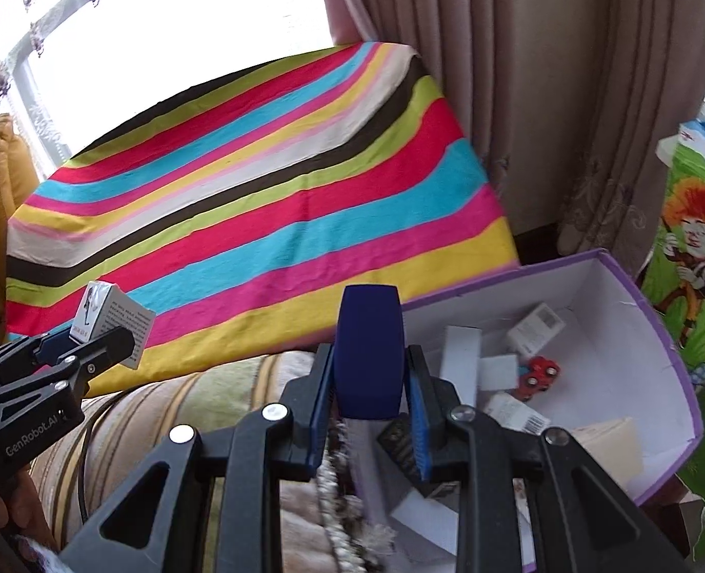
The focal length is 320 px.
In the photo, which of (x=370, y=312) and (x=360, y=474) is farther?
(x=360, y=474)

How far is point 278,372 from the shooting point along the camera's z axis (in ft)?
0.766

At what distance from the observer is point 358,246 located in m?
0.332

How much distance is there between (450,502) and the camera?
22.5 cm

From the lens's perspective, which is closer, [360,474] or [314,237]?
[360,474]

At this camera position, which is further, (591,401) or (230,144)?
(230,144)

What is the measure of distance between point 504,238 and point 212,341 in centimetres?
31.3

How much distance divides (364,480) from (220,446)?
169mm

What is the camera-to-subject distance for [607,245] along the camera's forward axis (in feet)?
2.271

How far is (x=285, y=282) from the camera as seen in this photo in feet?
1.044

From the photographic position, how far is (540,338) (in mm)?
292

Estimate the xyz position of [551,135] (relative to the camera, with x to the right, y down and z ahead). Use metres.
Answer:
(0.523, -0.397, 0.643)

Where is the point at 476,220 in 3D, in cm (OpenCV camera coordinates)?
(13.3, -7.0, 31.8)

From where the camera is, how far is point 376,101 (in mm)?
425

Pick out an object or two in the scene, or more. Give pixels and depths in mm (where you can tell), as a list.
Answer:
- red toy (537, 374): 278 mm
- white box (110, 318): 140 mm
- striped cloth (274, 177): 452 mm
- dark blue box (368, 346): 103 mm
- purple-edged white bin (673, 361)
- cream box (609, 447)

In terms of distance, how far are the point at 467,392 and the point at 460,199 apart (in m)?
0.209

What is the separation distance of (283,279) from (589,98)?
35.05 inches

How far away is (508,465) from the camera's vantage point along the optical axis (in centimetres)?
5.6
